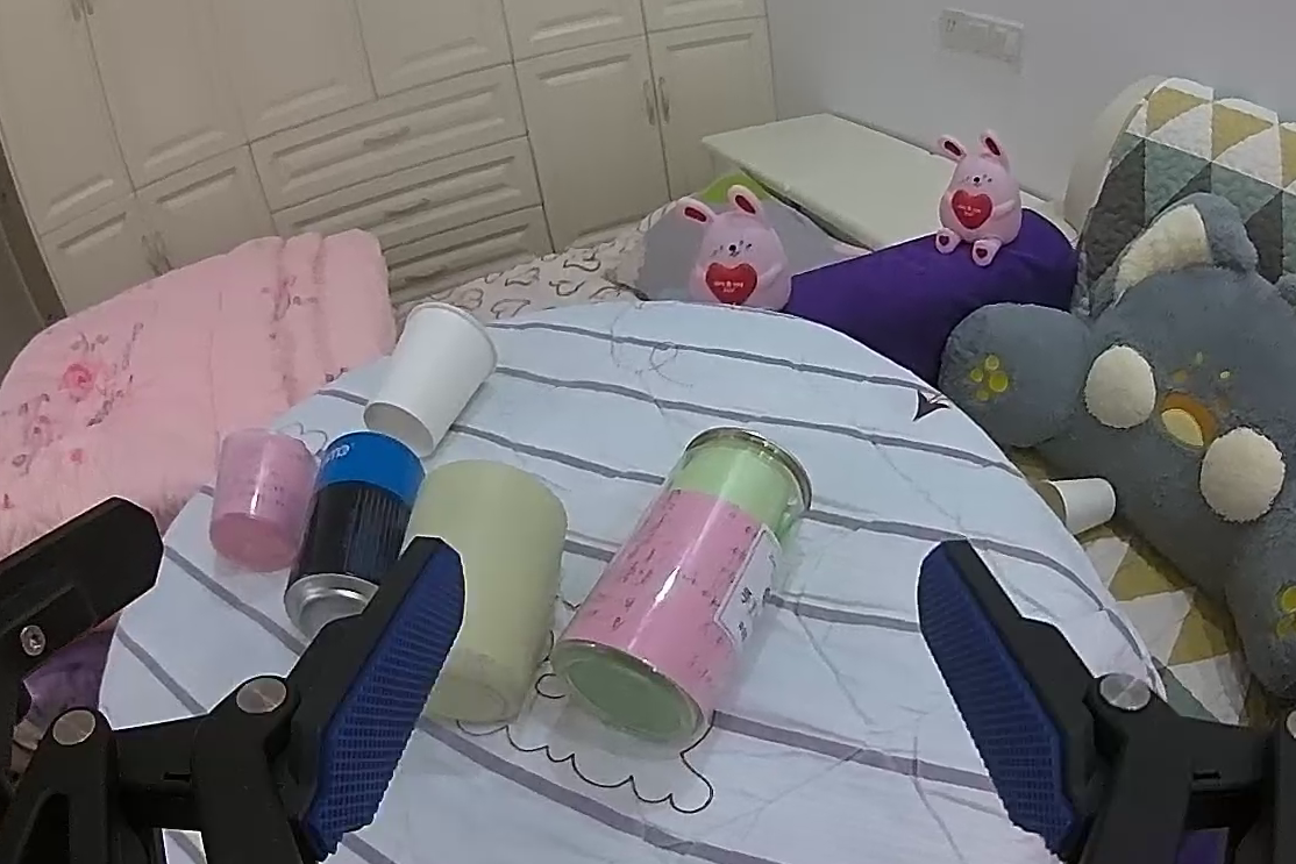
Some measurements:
Prompt: Advising a photographer using on-camera flash on two matching objects: which risks being overexposed, the grey plush toy or the small pink cup at 260,499?
Response: the small pink cup

Prompt: If the gripper traveled in a straight line from the camera to each object, which trip would be shorter, the grey plush toy or the pale green cup at 492,592?
Response: the pale green cup

Prompt: If one arm comes in from the left edge of the photo and another from the right, which arm is nearer to the small pink cup at 260,499, left or right?
Response: left

Prompt: If the wrist camera rolled 180 degrees about its lens axis, on which side of the black-and-blue can-shaped cup at 358,522 would the pink-and-green tumbler appear, left or right?
Response: left

Prompt: If this photo were mirrored left to right, would the black-and-blue can-shaped cup at 358,522 end up on the right half?
Response: yes

Prompt: If the small pink cup at 260,499 had been mistakenly moved to exactly where the pale green cup at 492,592 is, which way would it need to go back in the image, right or left?
Response: left

